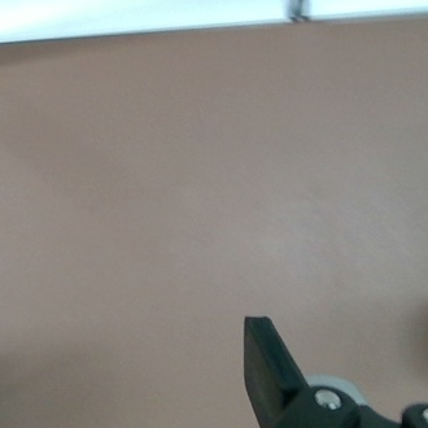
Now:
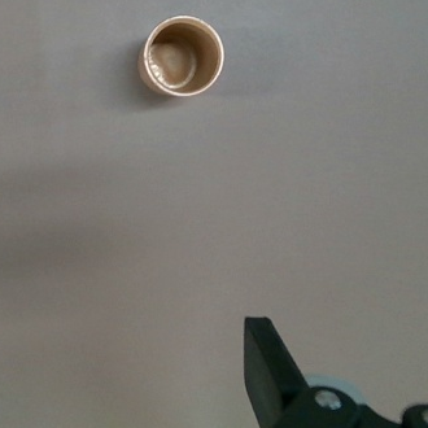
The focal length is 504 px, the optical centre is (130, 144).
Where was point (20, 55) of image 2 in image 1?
[305, 310]
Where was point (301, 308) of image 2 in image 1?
out of view
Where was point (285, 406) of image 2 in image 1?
on the gripper
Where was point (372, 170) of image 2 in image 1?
out of view
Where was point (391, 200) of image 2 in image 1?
out of view
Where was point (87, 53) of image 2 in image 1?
[386, 312]
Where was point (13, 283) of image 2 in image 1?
out of view
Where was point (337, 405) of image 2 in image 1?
on the gripper
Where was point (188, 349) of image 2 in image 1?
out of view
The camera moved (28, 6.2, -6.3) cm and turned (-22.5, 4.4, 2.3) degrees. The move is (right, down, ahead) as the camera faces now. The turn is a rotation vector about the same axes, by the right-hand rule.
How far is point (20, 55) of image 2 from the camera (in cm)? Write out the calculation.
Same point in image 1: (305, 310)
Lens distortion: small
With the camera's turn undone = (305, 310) rotated by (22.5, -4.4, -2.3) degrees = (258, 99)
Shift in x = 258 − 20 = 238 px
Pixels from centre = 258 − 130 = 128 px
Depth = (focal length × move right − pixels from centre × move ahead) ÷ shift = (504 × 28 − 128 × (-6.3)) ÷ 238 = (14112 − (-806.4)) ÷ 238 = 14918.4 ÷ 238 = 62.7 cm
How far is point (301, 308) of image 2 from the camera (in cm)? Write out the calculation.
Same point in image 1: out of view, so can't triangulate
Depth ≈ 67.0 cm
